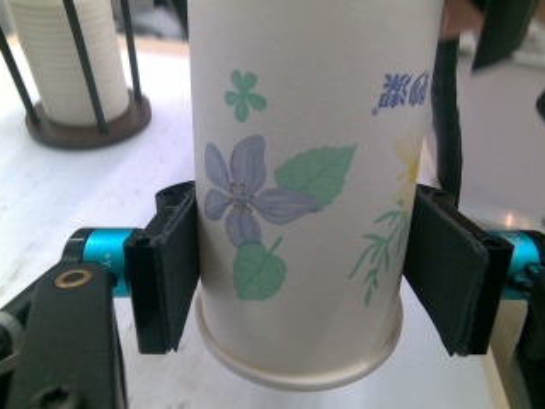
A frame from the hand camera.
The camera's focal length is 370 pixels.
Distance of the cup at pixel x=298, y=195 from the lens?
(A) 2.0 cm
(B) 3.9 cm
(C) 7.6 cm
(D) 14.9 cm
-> (C) 7.6 cm
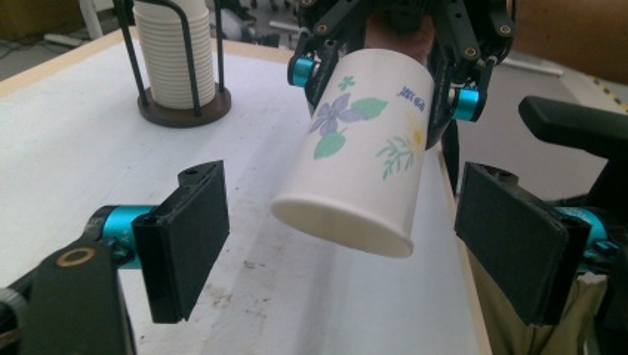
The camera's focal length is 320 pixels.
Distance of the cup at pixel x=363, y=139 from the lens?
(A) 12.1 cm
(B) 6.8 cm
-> (A) 12.1 cm
